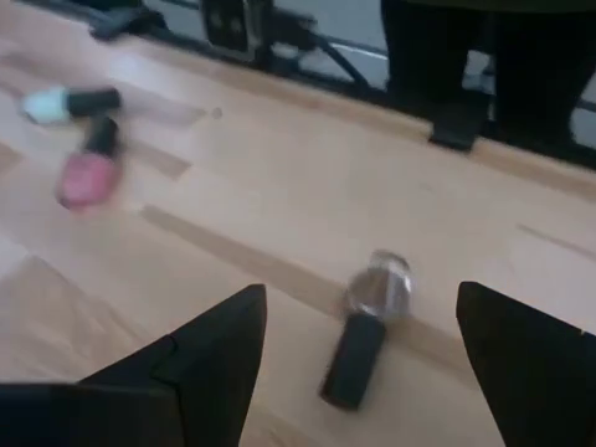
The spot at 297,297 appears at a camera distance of 183 mm.
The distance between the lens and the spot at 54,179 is 257 mm.
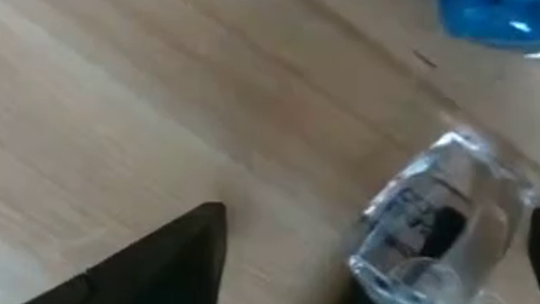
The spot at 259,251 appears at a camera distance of 113 mm.
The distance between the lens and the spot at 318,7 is 96 mm.
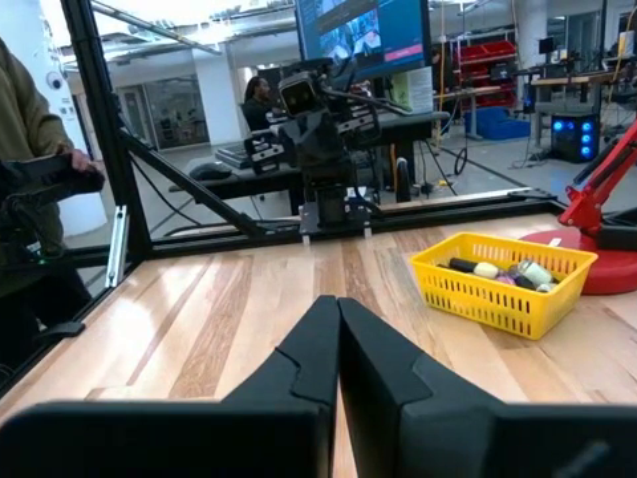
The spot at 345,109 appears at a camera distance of 580 mm.
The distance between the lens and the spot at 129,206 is 750 mm.
